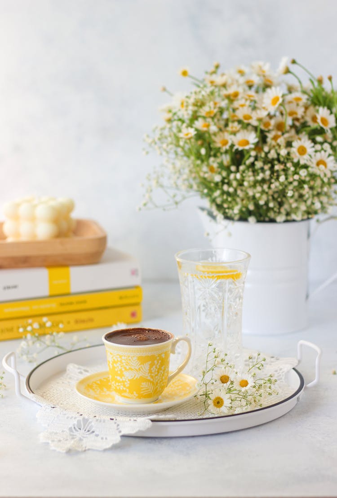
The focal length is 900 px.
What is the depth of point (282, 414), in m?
0.88
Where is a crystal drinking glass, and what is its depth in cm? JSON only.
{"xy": [212, 301], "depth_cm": 95.2}
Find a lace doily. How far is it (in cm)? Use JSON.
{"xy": [112, 424], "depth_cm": 82.6}
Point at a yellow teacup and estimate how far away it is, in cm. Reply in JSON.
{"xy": [141, 362], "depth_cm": 85.6}
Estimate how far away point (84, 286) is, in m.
1.25
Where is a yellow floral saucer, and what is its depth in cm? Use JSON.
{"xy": [108, 398], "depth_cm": 88.2}
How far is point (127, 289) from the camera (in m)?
1.28
